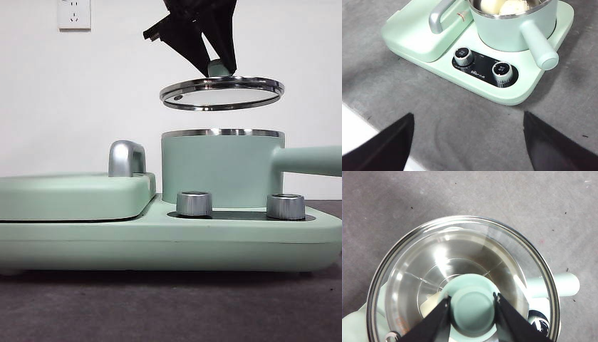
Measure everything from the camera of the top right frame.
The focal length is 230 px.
Q1. How far does the steamer at (514, 24) sit from the gripper fingertips, in centimetres?
A1. 27.0 cm.

